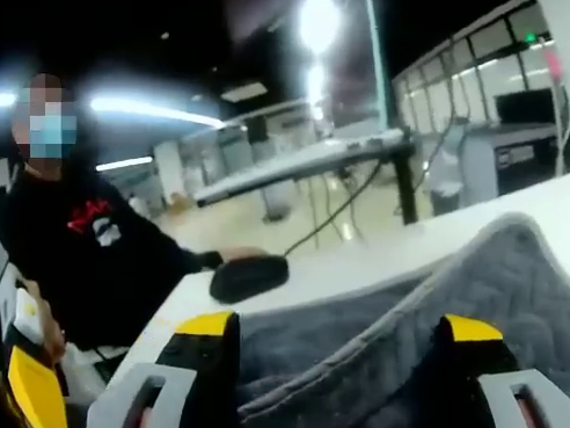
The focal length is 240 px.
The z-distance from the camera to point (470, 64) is 2467 millimetres.
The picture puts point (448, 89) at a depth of 3158 millimetres.
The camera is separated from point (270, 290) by 262 millimetres.
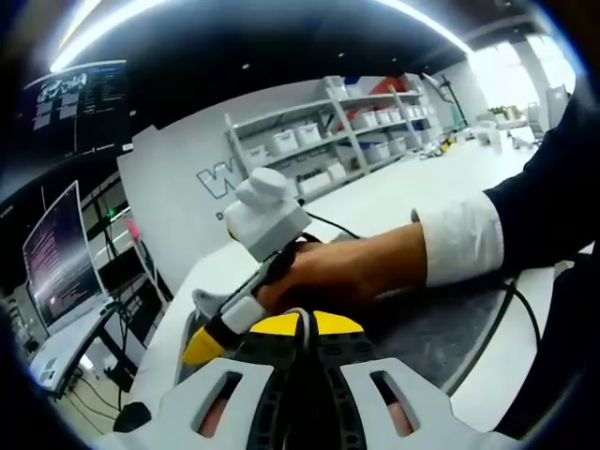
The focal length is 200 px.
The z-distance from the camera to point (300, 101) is 2944 millimetres.
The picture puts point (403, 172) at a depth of 866 millimetres.
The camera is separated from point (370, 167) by 2754 millimetres.
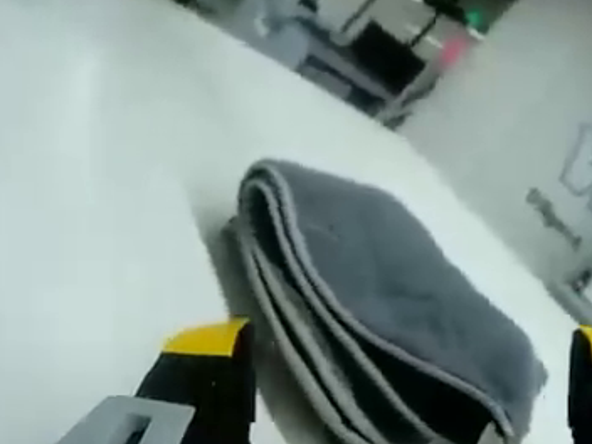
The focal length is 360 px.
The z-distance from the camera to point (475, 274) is 475 millimetres.
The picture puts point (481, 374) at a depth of 131 millimetres.
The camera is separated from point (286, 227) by 176 millimetres.
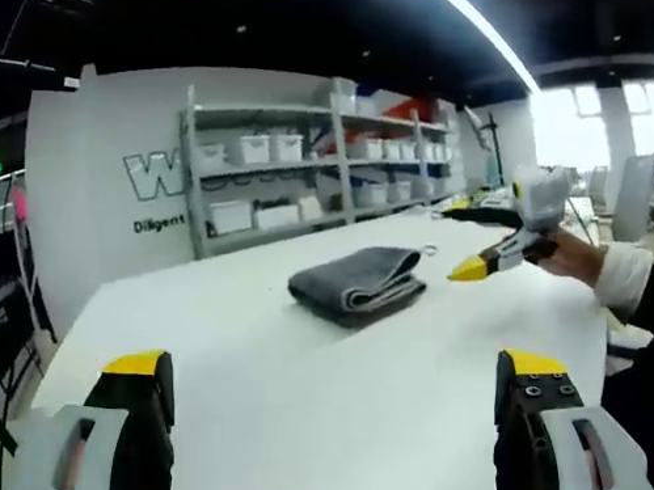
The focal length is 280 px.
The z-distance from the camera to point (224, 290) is 623 millimetres.
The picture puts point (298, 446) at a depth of 179 millimetres.
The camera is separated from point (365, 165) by 3789 millimetres.
